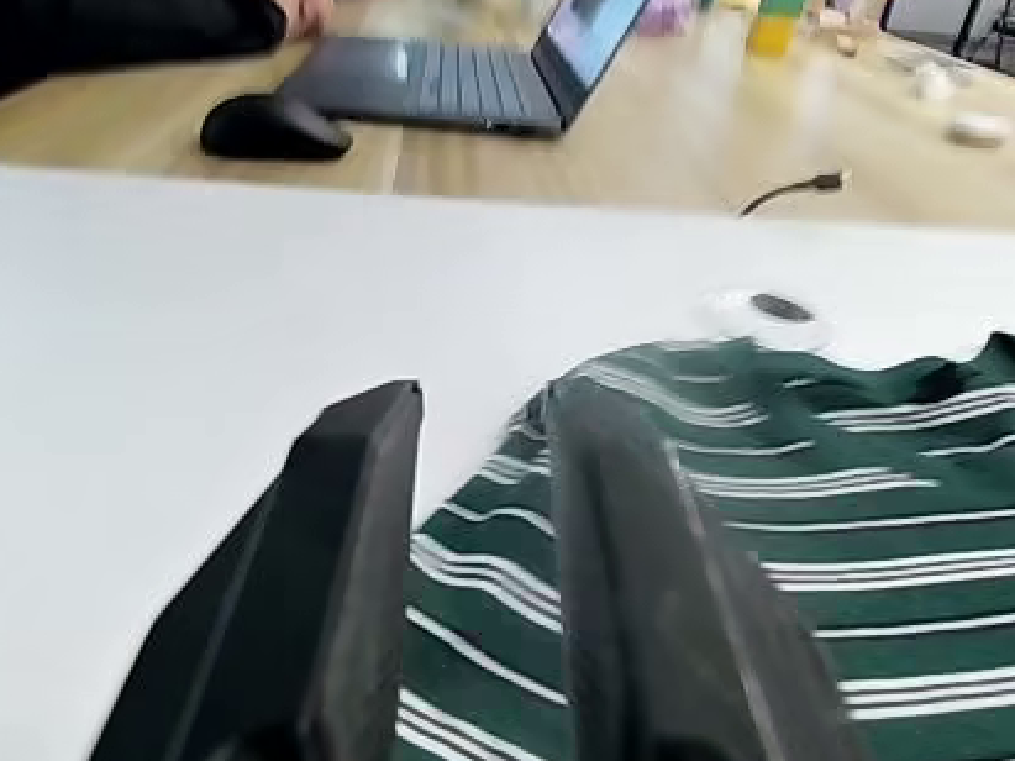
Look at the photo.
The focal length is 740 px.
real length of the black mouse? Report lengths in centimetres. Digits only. 8.5
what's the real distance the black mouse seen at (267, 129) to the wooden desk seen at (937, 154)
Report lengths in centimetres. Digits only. 52.0
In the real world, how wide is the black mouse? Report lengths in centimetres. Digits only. 3.8
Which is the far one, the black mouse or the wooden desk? wooden desk
